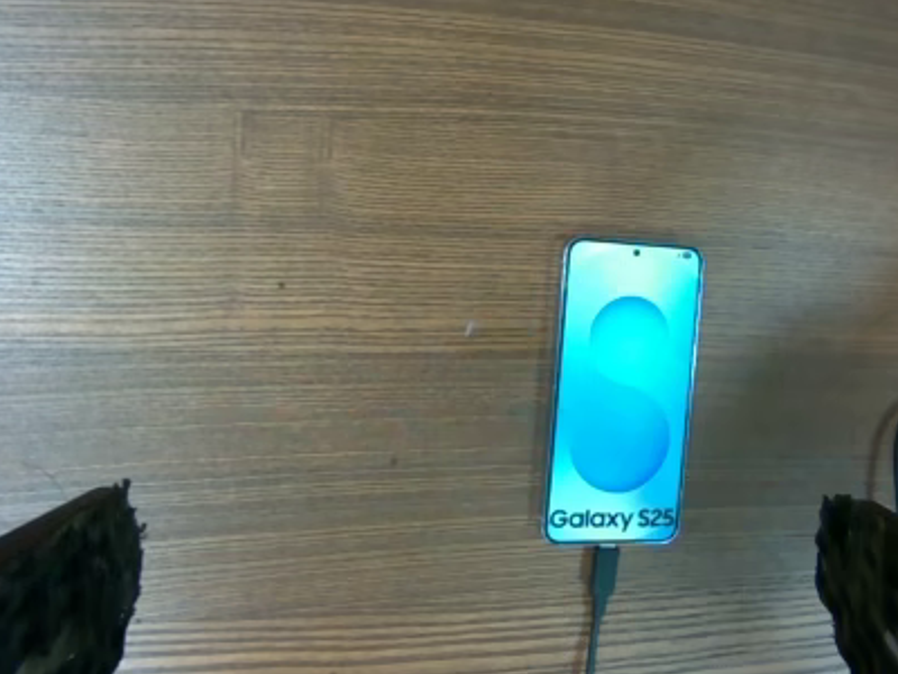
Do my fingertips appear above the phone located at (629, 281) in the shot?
No.

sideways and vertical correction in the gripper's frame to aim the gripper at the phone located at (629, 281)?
Right by 0.06 metres, down by 0.08 metres.

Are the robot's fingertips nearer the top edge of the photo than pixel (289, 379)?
No.

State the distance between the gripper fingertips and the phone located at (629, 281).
Roughly 0.26 metres.

